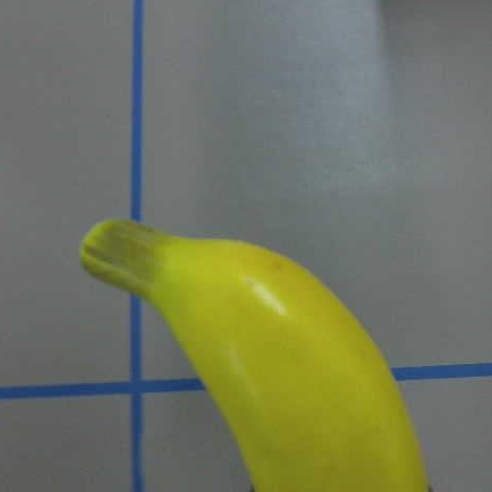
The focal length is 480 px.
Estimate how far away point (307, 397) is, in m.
0.122
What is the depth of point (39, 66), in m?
0.477
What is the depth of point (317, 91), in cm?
44.5
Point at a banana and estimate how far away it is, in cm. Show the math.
Location: (300, 382)
Edges: (212, 396), (338, 299)
Size in the image = √((338 − 212)² + (396 − 299)²) = 159 px
Actual size ≈ 4.4 cm
Depth = focal length × actual size / size in the image = 480 × 4.4 / 159 = 13.3 cm
